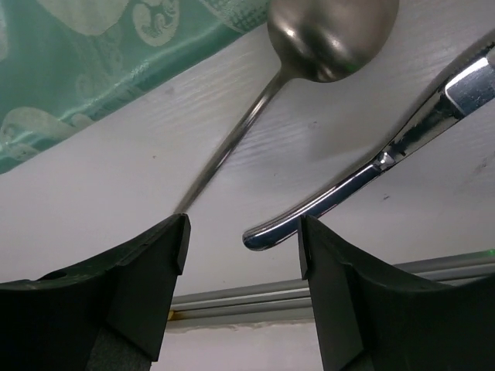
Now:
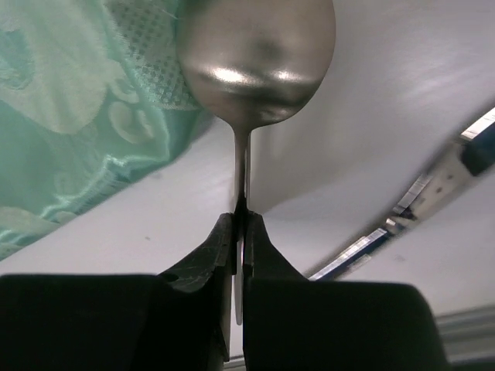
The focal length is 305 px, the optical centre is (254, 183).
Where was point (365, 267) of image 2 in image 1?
[350, 201]
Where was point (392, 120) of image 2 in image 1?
[393, 46]
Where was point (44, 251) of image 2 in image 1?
[57, 163]
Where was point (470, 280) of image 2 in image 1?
[450, 224]
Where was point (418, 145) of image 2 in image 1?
[415, 75]
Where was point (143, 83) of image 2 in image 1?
out of view
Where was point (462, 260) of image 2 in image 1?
[444, 201]
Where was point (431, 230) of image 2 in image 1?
[419, 167]
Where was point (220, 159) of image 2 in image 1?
[231, 75]
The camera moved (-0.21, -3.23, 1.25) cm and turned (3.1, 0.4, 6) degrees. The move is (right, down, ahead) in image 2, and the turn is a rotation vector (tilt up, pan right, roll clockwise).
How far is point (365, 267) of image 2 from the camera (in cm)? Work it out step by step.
Match in image 1: (350, 201)
Lens distortion: small
With the camera's turn undone = (350, 201) rotated by (-3.1, -0.4, -6) degrees = (350, 207)
Shift in y = 207 - 267 = -60 px
Pixels from centre = 207 - 183 = 24 px
Depth = (focal length × move down - pixels from centre × move ahead) / shift = (305 × (-3.23) - 24 × 1.25) / (-60) = (-985.15 - 30) / (-60) = -1015.15 / (-60) = 16.9 cm
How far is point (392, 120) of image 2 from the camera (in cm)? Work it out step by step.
Match in image 1: (393, 46)
Lens distortion: small
With the camera's turn undone = (393, 46) rotated by (-3.1, -0.4, -6) degrees = (373, 53)
Shift in y = 53 - 120 = -67 px
Pixels from centre = 53 - 183 = -130 px
Depth = (focal length × move down - pixels from centre × move ahead) / shift = (305 × (-3.23) - (-130) × 1.25) / (-67) = (-985.15 - (-162.5)) / (-67) = -822.65 / (-67) = 12.3 cm
